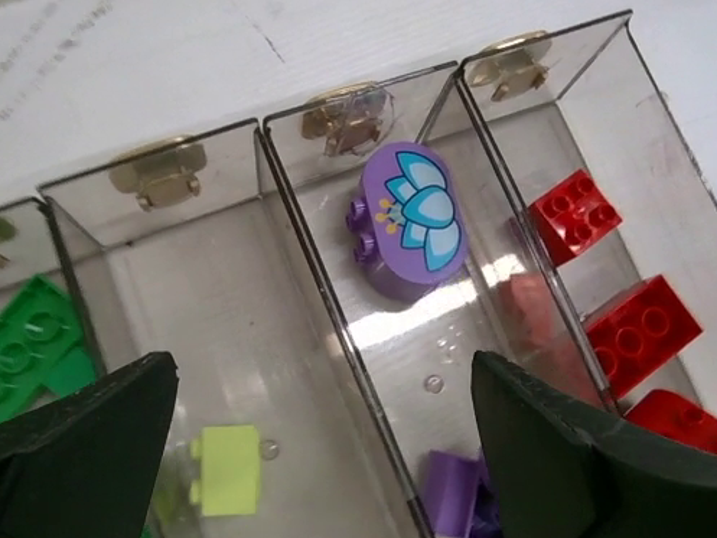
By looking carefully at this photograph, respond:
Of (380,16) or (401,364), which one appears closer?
(401,364)

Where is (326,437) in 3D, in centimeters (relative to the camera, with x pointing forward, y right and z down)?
(23.9, -1.4, 7.3)

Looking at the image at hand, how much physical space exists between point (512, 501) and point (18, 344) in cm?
20.0

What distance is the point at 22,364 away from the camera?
0.216 m

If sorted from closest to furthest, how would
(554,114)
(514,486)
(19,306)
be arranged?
(514,486), (19,306), (554,114)

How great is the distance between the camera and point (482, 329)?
0.261m

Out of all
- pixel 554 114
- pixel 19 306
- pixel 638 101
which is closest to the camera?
pixel 19 306

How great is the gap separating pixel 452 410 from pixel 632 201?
143 millimetres

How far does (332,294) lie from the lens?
0.637 feet

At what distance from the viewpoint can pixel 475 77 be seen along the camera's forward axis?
237 millimetres

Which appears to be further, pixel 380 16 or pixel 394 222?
pixel 380 16

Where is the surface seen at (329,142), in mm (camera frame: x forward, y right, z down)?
(237, -12, -52)

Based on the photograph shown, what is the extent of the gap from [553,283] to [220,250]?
0.466 ft

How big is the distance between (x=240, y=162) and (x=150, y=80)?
0.275ft

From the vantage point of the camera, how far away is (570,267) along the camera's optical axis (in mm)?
275

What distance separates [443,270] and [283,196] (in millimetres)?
73

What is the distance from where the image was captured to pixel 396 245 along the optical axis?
0.756 feet

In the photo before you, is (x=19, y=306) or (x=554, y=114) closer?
(x=19, y=306)

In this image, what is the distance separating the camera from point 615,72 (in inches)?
10.04

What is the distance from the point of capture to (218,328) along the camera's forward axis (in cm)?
24.5

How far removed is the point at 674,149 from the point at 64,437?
0.806 ft

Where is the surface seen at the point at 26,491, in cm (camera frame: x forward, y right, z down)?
(7.7, -4.8, 3.2)

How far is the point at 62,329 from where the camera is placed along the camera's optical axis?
224mm
